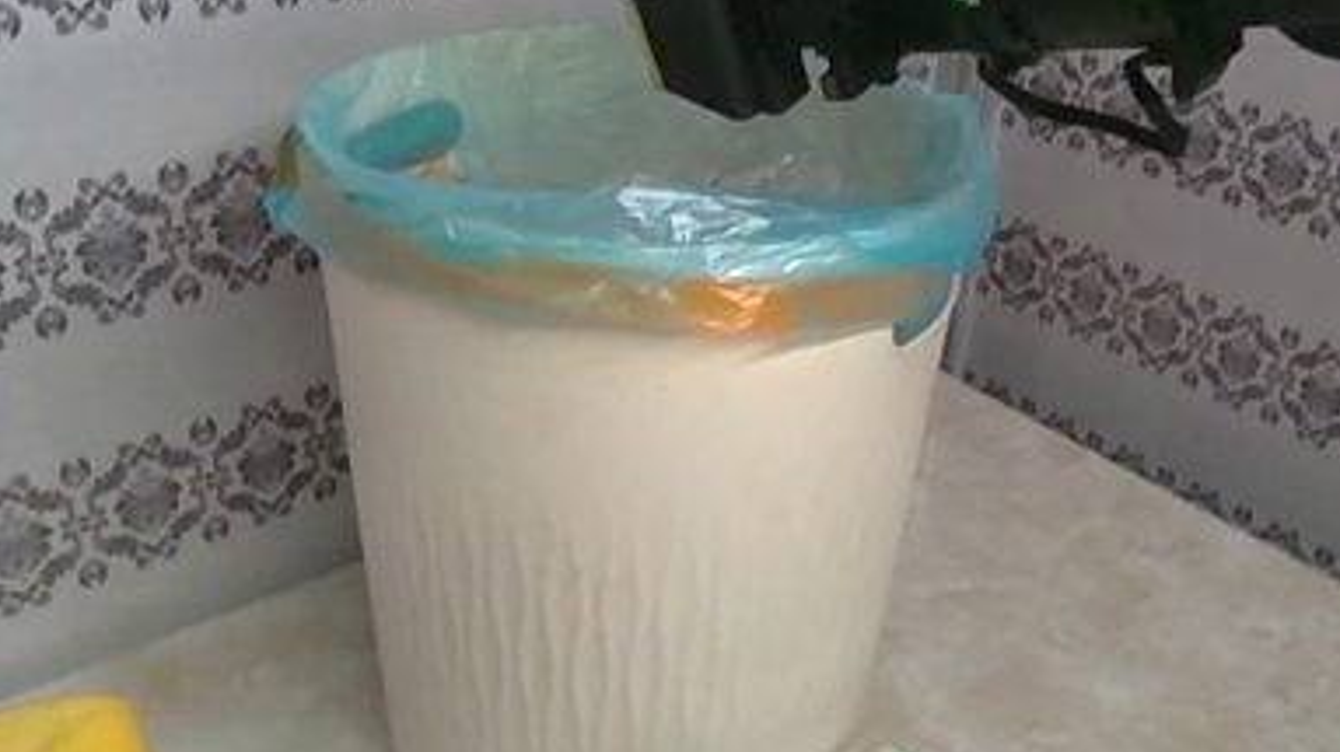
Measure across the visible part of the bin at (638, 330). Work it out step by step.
Actual size ≈ 21.9 cm
Opposite edges: (344, 408), (904, 516)
Size in pixels = √((904 − 344)² + (516 − 408)²) = 570 px
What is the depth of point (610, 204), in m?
0.425
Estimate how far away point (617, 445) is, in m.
0.456
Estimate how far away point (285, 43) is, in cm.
63.5
